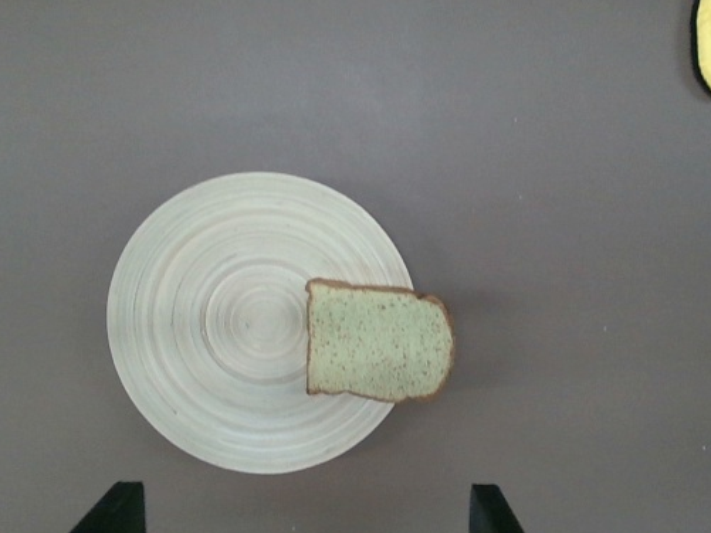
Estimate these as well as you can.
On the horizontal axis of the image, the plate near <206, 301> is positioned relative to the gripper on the left.
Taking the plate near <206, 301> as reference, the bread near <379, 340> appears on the right side in the photo.
